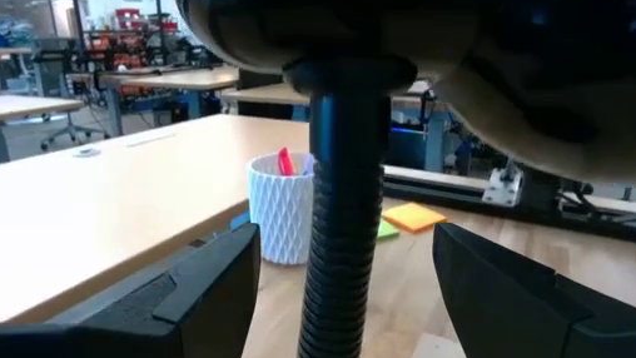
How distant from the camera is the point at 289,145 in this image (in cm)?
117.8

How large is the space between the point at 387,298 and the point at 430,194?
11.99 inches

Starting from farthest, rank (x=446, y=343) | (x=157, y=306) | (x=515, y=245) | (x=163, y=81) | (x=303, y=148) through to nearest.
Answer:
(x=163, y=81) → (x=303, y=148) → (x=515, y=245) → (x=446, y=343) → (x=157, y=306)

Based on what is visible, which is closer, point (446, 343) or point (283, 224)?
point (446, 343)

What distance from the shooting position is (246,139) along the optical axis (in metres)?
1.26

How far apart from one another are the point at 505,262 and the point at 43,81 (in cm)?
450.0

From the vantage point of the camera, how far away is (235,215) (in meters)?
0.77

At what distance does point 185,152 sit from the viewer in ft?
3.76

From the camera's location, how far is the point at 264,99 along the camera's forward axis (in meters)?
2.36

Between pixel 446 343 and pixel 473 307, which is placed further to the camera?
pixel 446 343

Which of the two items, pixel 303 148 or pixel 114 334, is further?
pixel 303 148

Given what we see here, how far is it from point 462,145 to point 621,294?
6.995 feet

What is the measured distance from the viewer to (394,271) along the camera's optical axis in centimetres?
51.0

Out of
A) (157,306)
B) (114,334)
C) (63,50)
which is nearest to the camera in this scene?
(114,334)

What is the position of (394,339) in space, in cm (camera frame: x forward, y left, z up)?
(39.6, -7.5, -15.6)

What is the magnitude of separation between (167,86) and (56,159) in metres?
1.74

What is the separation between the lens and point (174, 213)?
2.426 ft

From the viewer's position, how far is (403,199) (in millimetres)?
734

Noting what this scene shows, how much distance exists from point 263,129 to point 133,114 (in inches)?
108.89

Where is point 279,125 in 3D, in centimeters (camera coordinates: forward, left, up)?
(146.2, 13.8, 19.2)

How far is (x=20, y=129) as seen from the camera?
3.88 metres

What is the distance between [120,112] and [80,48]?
0.66 metres

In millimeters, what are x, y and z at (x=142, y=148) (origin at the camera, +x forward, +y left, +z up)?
(1186, 518, 90)
